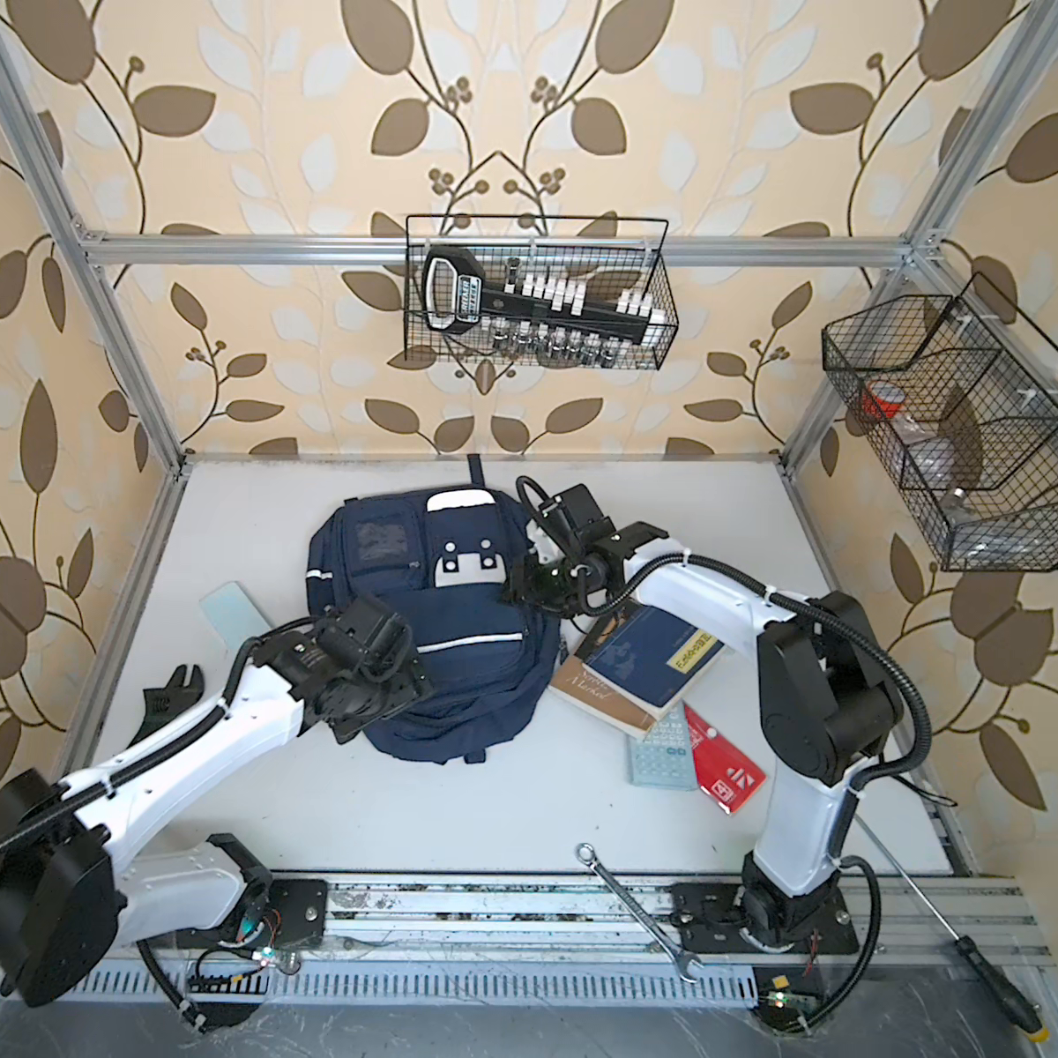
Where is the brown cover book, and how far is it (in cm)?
(580, 688), 91.1 cm
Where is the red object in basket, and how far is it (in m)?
(882, 403), 0.823 m
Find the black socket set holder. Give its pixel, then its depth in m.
(544, 319), 0.876 m
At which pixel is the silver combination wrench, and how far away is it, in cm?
(586, 852), 79.7 cm
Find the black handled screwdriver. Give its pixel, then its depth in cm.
(1017, 1005), 68.2 cm
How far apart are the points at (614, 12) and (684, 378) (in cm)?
55.5
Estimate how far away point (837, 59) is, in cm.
77.1
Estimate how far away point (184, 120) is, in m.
0.83
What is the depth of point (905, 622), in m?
0.97
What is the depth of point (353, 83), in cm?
79.2
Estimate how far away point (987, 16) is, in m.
0.74
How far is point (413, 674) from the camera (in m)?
0.75
